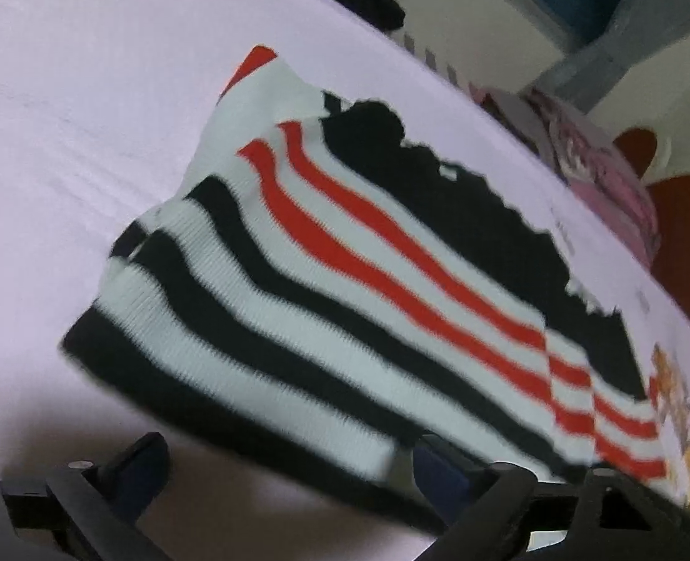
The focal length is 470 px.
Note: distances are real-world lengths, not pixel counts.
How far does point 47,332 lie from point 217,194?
0.08 m

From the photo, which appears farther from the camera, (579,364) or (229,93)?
(579,364)

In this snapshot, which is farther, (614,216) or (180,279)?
(614,216)

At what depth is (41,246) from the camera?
0.14 metres

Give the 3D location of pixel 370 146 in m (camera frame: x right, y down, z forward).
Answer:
(0.017, -0.082, 0.278)

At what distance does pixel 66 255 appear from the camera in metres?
0.15

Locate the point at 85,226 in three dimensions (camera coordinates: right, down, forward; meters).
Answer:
(-0.098, -0.023, 0.157)

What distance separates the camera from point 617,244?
2.027 feet

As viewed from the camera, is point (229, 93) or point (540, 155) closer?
point (229, 93)

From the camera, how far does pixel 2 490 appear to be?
69mm

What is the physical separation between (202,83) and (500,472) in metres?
0.25

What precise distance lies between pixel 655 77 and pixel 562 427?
2.06m

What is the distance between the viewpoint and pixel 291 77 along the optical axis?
26.8cm

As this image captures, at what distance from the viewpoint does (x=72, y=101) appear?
186mm

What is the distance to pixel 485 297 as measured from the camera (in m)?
0.26

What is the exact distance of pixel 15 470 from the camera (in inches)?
3.93

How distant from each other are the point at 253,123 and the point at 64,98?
9.9 centimetres

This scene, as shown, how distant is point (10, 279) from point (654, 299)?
2.562 ft

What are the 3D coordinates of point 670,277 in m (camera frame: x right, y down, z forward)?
(1.080, -0.042, 1.271)

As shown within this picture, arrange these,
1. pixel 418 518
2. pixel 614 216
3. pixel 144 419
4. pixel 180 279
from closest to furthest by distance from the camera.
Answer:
pixel 144 419 < pixel 180 279 < pixel 418 518 < pixel 614 216

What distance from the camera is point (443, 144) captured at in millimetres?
392

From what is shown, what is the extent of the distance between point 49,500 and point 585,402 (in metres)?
0.30

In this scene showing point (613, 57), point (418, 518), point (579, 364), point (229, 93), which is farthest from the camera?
point (613, 57)
